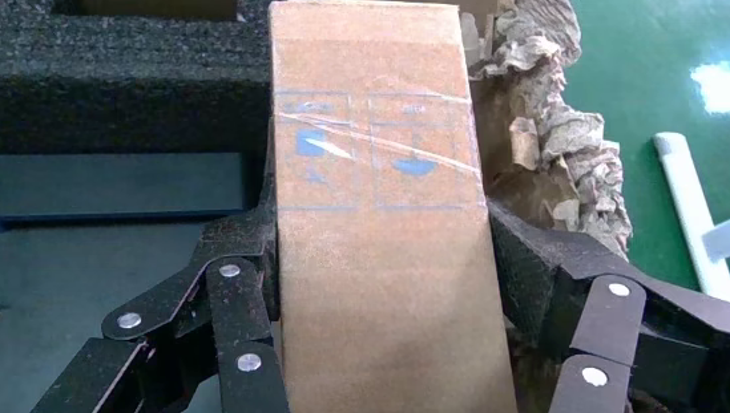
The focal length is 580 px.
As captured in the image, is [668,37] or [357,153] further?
[668,37]

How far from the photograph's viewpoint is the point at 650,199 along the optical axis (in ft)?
4.273

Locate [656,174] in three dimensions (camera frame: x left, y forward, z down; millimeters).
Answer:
(-655, 1329, -73)

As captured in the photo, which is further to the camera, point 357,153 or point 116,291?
point 116,291

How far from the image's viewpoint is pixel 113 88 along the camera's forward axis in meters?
0.308

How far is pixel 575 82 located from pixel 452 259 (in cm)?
134.0

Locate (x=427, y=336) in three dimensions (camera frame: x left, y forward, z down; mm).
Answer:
(-14, 131, 29)

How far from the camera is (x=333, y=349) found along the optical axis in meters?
0.127

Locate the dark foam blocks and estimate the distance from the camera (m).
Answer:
[40, 65], 0.295 m

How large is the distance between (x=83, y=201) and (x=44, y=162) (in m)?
0.035

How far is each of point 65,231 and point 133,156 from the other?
6.5cm

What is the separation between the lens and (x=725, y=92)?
4.763 feet

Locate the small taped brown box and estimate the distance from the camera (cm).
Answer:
(374,132), 14.5 cm

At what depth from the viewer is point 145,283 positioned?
36.3 centimetres

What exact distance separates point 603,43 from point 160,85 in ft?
4.395

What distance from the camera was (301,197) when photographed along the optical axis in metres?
0.136

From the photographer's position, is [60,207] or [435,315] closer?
[435,315]

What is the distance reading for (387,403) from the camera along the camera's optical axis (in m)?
0.125

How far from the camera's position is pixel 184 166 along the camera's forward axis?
14.80 inches
